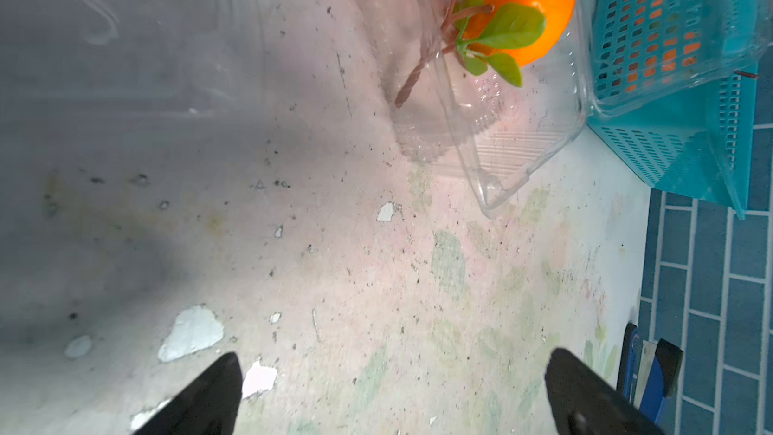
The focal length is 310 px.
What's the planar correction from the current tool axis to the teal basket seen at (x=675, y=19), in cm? You'd move 23.7 centimetres right and 8.0 centimetres up.
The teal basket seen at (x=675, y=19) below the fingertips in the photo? No.
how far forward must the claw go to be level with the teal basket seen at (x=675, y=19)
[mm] Roughly 228 millimetres.
